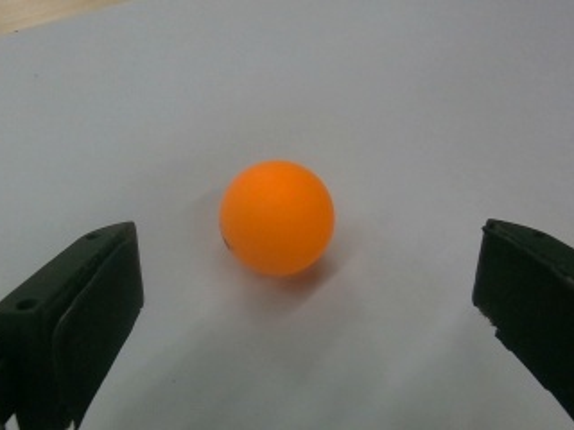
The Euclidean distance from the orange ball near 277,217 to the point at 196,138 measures 0.084 meters.
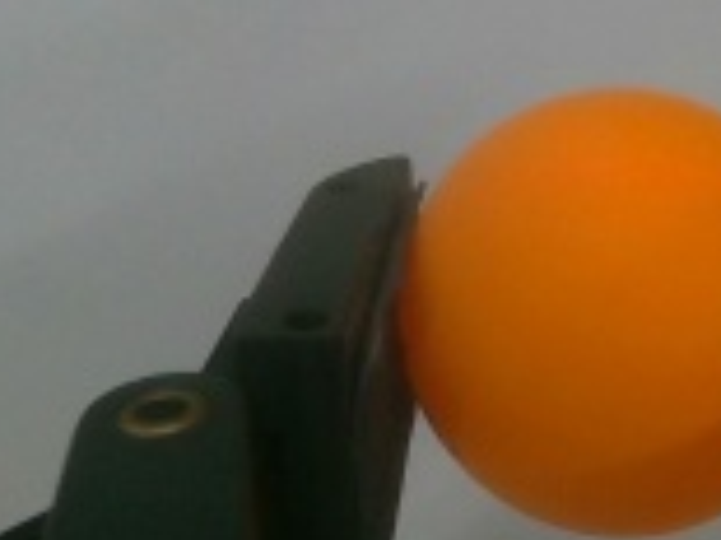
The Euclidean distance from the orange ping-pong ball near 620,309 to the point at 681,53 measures 0.162 meters.
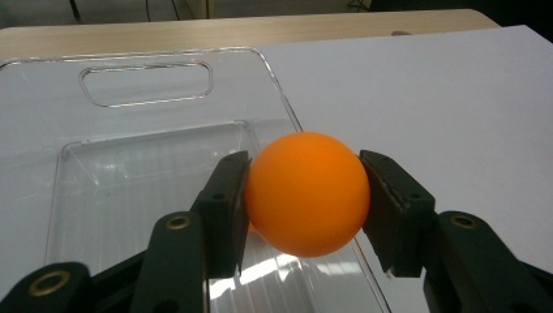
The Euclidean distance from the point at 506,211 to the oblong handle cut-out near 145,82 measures 0.357 meters.
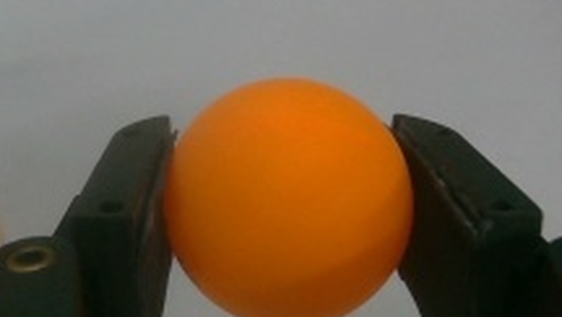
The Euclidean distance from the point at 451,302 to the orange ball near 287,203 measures 0.023 meters.
